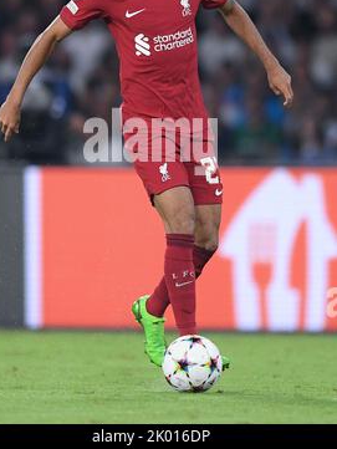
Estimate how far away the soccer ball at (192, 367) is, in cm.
1393.7
